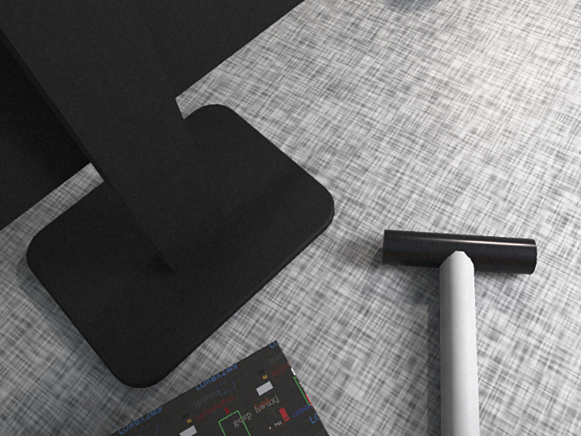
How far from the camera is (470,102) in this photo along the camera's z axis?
50.8cm

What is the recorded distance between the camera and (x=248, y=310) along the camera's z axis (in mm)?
436

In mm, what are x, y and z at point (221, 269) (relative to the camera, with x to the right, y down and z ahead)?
(-54, 41, 443)

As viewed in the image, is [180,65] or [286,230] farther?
[286,230]

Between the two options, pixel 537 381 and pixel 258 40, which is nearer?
pixel 537 381

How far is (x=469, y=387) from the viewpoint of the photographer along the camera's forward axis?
14.72 inches

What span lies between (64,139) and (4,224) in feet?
0.199

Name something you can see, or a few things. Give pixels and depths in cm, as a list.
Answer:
- monitor (147,171): 33.6 cm
- hammer (459,306): 39.9 cm

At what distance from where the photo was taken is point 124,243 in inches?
18.14

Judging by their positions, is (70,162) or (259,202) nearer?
(70,162)

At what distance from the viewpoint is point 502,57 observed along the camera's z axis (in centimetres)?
52.9

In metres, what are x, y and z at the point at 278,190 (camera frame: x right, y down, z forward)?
(-0.010, -0.023, 0.472)

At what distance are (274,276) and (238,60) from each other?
23.1cm

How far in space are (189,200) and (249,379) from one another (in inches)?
4.99

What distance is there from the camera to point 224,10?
33.5 centimetres

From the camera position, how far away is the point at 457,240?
0.421 m

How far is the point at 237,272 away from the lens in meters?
0.441

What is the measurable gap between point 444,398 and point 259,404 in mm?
126
